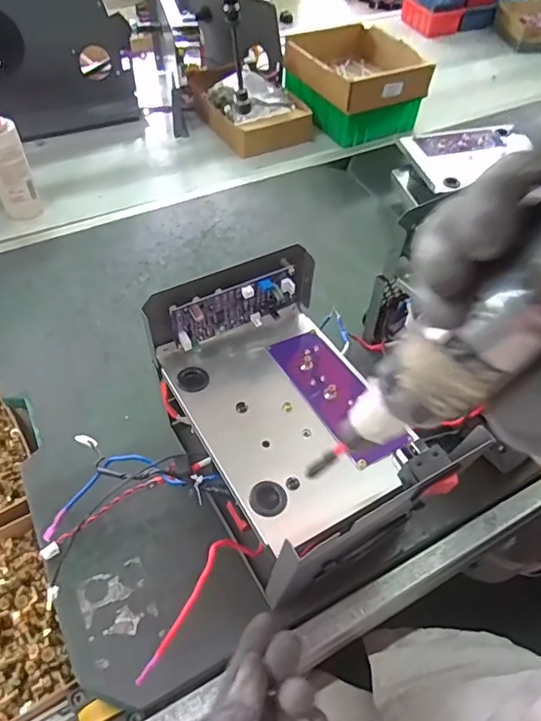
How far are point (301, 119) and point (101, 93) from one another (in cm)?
36.9

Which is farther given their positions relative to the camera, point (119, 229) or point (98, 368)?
point (119, 229)

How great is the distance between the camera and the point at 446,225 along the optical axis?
17.9 cm

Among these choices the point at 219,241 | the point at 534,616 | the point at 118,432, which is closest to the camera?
the point at 118,432

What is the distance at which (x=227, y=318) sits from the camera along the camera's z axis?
0.432 m

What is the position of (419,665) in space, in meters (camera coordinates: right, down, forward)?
(0.146, 0.300, 0.506)

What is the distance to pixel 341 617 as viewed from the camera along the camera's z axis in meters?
0.440

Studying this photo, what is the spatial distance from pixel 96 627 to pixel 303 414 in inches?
9.75

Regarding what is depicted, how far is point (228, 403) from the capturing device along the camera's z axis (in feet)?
1.352

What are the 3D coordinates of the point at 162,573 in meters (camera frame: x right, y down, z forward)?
(-0.095, 0.188, 0.454)

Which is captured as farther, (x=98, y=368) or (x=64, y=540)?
(x=98, y=368)

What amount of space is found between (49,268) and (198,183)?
0.272 meters

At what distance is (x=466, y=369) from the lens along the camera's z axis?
0.643 feet

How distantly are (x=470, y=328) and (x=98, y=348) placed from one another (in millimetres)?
504

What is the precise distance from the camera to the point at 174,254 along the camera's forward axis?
28.08 inches

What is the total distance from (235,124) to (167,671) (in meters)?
0.783

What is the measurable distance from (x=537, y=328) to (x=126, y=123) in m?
0.972

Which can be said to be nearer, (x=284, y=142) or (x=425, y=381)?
(x=425, y=381)

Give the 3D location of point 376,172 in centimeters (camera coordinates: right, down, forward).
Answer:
(17.5, -31.1, 85.1)

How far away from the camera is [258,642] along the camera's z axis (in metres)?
0.357

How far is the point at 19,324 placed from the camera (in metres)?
0.639

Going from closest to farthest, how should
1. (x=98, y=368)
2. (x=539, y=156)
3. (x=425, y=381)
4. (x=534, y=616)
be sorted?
1. (x=539, y=156)
2. (x=425, y=381)
3. (x=98, y=368)
4. (x=534, y=616)

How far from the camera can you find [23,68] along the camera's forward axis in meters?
0.842
